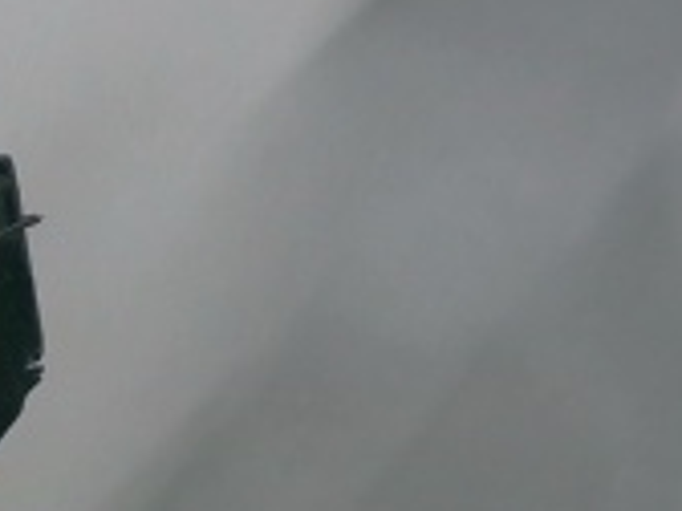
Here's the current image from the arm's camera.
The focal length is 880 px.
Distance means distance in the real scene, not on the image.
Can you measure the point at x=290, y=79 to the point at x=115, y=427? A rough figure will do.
Around 0.06 m.
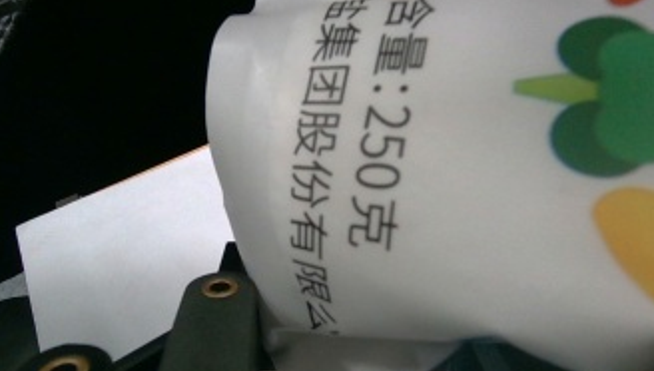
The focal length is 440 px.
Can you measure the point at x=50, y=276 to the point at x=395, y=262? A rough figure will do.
Around 0.29 m.
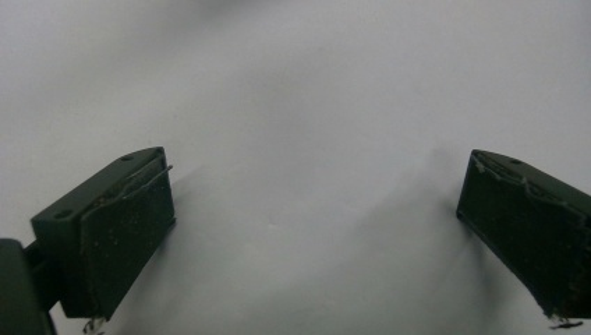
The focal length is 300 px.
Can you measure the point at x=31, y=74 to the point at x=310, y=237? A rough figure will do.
Around 0.12 m.
